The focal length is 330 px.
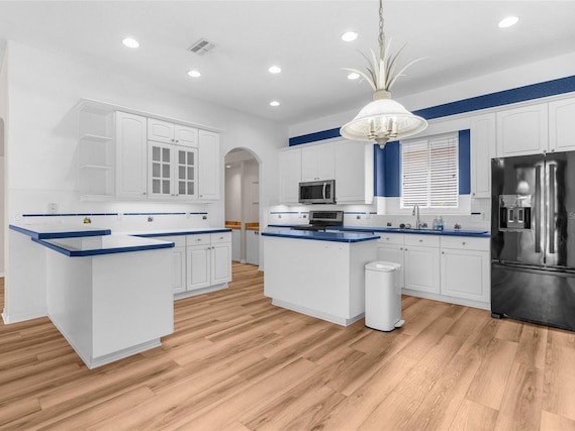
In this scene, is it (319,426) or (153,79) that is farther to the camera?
(153,79)

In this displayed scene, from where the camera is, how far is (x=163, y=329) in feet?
9.59

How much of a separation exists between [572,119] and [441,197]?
1724mm

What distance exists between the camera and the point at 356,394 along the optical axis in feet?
7.41

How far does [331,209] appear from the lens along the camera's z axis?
6257 millimetres

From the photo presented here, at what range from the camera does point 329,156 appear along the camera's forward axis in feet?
19.4

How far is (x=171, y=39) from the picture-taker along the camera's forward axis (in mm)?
3528

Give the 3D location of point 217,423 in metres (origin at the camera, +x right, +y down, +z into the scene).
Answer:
(-0.41, 1.23, 1.96)

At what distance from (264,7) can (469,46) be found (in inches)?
92.3

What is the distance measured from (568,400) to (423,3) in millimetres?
3254

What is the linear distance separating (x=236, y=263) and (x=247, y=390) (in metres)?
5.10

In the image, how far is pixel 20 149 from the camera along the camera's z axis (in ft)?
11.9

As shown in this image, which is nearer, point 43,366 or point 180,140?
point 43,366

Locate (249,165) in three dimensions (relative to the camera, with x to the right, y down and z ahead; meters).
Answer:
(-0.89, -1.18, 7.72)

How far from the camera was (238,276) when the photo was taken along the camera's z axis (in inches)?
235

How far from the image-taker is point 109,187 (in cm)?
417

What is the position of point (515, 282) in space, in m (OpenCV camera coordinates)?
(2.46, 0.72, 3.62)

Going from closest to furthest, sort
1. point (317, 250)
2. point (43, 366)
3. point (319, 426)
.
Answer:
1. point (319, 426)
2. point (43, 366)
3. point (317, 250)

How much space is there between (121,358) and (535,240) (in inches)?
162

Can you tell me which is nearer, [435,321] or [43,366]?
[43,366]

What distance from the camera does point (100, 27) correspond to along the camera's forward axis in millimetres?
3290

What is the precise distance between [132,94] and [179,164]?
1.11 meters

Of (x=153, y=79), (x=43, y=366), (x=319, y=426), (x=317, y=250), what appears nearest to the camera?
(x=319, y=426)
